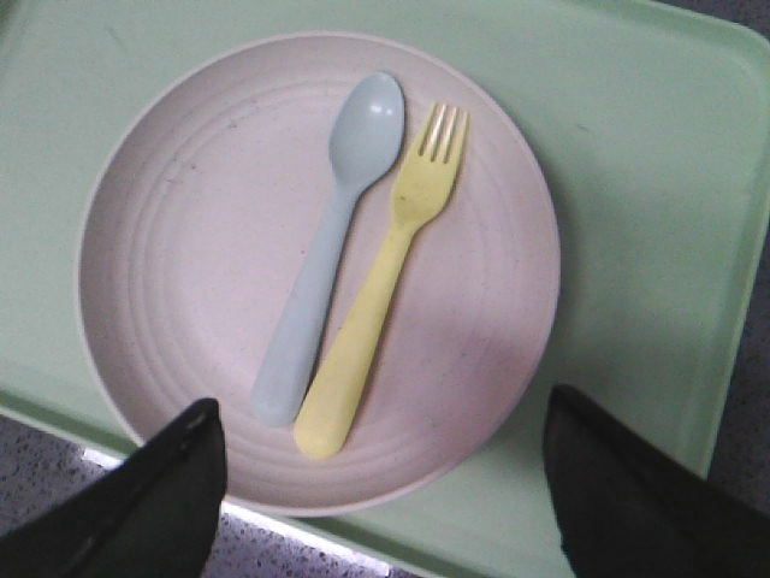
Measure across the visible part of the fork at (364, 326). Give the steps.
Real span ~ 16.3 cm
Opposite edges: (310, 457), (455, 108)
Span in the image = sqrt((455 - 310)**2 + (457 - 108)**2) = 378 px
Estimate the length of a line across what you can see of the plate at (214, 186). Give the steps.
Real span ~ 19.6 cm
Opposite edges: (118, 147), (522, 393)
Span in the image = sqrt((522 - 118)**2 + (393 - 147)**2) = 473 px
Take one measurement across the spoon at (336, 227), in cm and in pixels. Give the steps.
Real span ~ 16.2 cm
Opposite edges: (270, 425), (387, 75)
Span in the image = sqrt((387 - 270)**2 + (425 - 75)**2) = 369 px
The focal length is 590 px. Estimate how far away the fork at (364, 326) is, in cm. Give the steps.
Distance from the camera = focal length * real span / span in the image = 590 * 16.3 / 378 = 25.4 cm
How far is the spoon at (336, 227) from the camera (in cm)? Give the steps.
Distance from the camera = focal length * real span / span in the image = 590 * 16.2 / 369 = 25.9 cm
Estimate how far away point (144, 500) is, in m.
0.079
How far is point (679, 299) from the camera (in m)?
0.259
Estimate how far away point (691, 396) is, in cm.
25.0
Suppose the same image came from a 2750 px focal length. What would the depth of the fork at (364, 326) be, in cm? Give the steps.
Distance from the camera = focal length * real span / span in the image = 2750 * 16.3 / 378 = 118.6 cm
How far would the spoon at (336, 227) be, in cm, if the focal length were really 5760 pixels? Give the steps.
Distance from the camera = focal length * real span / span in the image = 5760 * 16.2 / 369 = 252.9 cm
